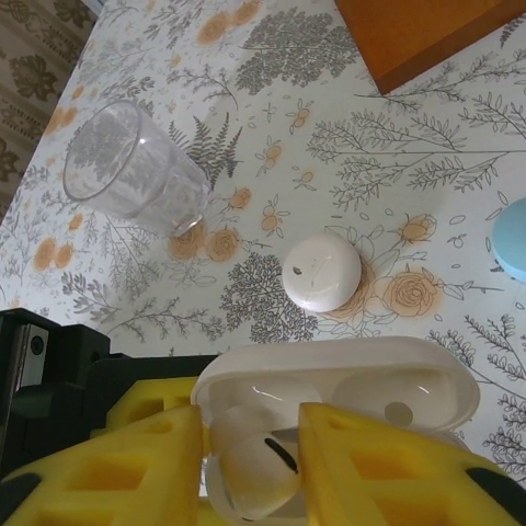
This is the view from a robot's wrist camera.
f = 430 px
Imagine the robot picked up the charging case near (374, 384) and placed it at the closed white case near (322, 272). Would it have moved the object closer to the camera or farther from the camera? -> Farther
In which direction, left or right, would the charging case near (374, 384) need to slide to be horizontally centred in this wrist-camera image? -> Left
In the frame, are the gripper jaws left or right of the closed white case near (322, 272)? -> Left
Which way does the charging case near (374, 384) have to go in the picture to reach the closed white case near (322, 272)? Up or down? -> Up
